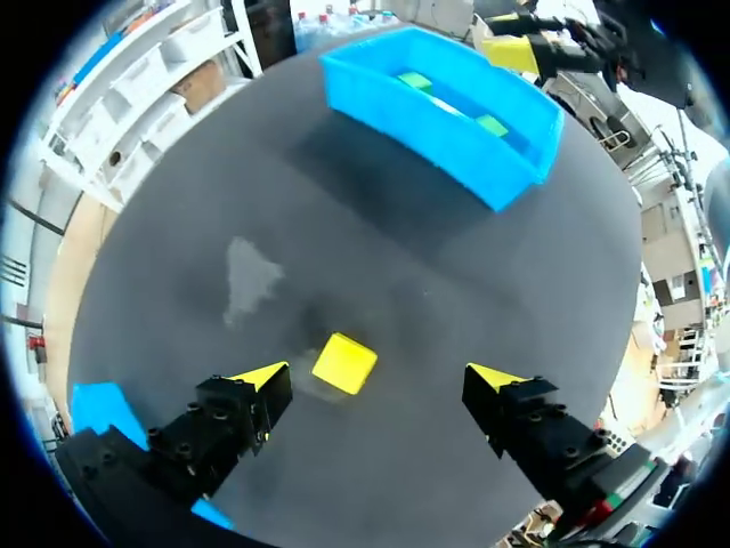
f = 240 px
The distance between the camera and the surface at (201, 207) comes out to 19cm.
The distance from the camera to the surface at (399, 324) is 18cm.
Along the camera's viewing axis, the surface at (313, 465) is 15cm out.
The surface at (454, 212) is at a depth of 20cm.
